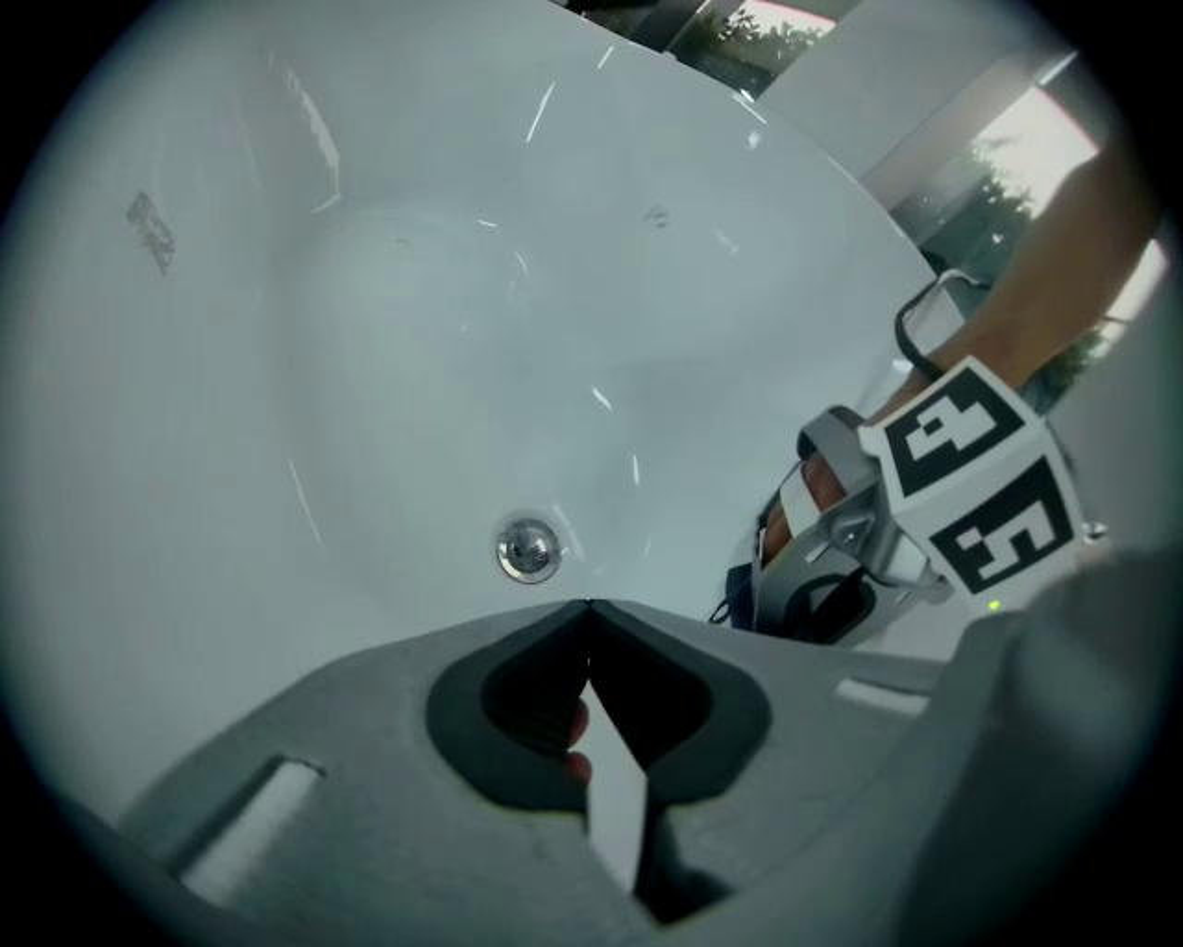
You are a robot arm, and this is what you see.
[request] More than 0.2 metres wide: is that true of the drain?
[reply] no
[request] Give the depth of the drain relative to the camera. Tell me briefly.
[reply] Roughly 0.291 metres.
